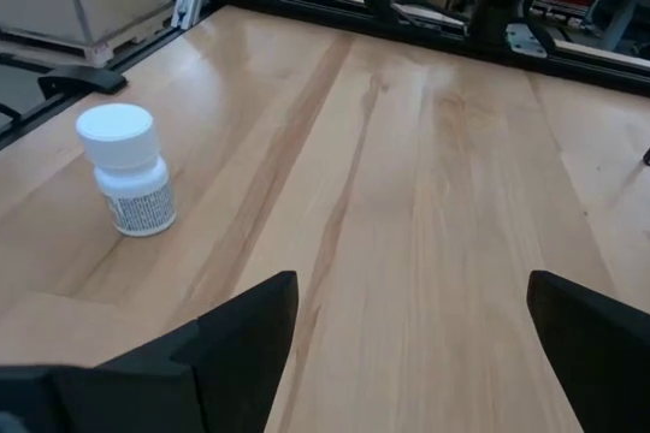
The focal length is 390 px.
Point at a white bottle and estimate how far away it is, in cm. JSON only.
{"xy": [114, 125], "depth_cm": 18.7}
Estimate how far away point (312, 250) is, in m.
0.24
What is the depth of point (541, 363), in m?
0.21
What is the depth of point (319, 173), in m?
0.29
